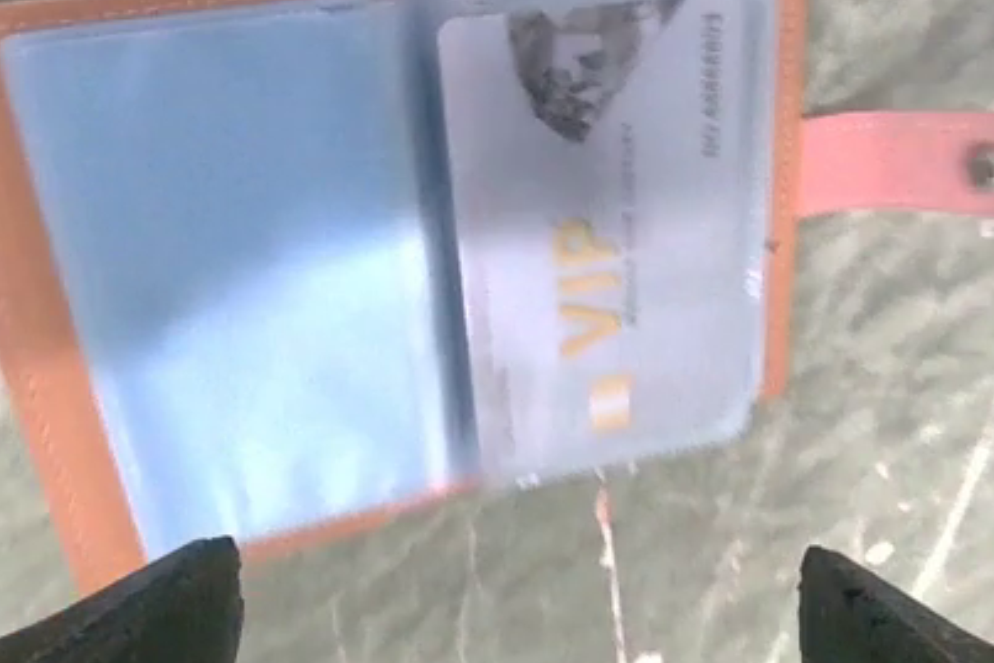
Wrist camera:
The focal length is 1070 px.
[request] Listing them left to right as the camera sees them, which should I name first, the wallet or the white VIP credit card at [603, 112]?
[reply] the wallet
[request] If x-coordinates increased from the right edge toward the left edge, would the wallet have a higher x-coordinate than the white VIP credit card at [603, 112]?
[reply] yes
